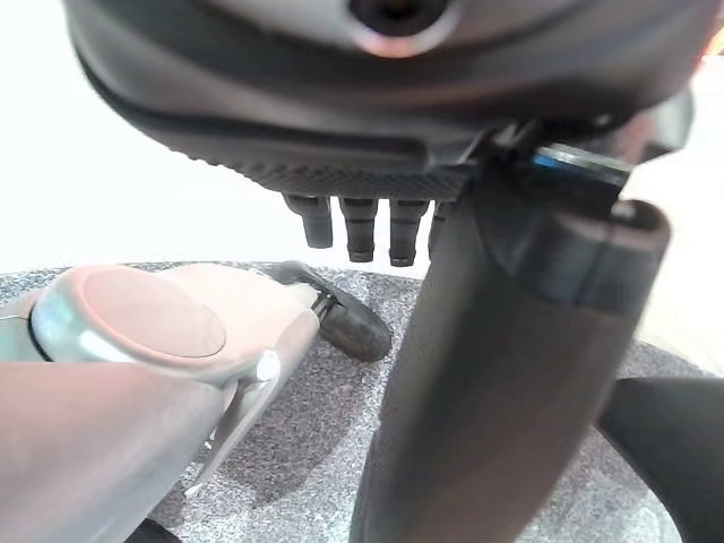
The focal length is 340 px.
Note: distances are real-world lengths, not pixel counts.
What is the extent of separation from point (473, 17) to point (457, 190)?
0.118 feet

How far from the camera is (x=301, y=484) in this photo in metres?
0.471

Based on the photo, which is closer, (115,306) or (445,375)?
(445,375)

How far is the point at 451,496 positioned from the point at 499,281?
0.044 meters

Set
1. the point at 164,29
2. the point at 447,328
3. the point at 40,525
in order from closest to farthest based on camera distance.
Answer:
the point at 164,29, the point at 447,328, the point at 40,525

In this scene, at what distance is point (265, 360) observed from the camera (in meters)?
0.201

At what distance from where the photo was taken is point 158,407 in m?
0.132

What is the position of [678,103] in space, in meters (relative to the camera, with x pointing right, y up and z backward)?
(0.044, 0.027, -0.051)

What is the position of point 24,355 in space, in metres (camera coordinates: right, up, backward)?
(-0.135, -0.026, -0.130)

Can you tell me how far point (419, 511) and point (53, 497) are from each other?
99 millimetres

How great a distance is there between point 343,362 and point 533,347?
448 mm

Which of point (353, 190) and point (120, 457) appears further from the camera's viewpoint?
point (120, 457)

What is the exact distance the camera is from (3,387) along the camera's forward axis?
9.4cm

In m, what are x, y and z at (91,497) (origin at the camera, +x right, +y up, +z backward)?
(-0.086, -0.062, -0.102)

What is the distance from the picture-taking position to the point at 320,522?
18.55 inches

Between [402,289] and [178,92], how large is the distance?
1.480 ft

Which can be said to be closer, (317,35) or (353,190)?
(317,35)

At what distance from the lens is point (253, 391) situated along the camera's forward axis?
0.188 m

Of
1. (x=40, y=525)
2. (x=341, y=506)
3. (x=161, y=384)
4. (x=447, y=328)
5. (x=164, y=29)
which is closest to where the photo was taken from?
(x=164, y=29)

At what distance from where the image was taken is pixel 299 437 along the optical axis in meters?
0.476

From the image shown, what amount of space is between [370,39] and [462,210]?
31 millimetres

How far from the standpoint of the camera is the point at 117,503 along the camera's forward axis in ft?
0.366

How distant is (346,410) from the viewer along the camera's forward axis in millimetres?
483
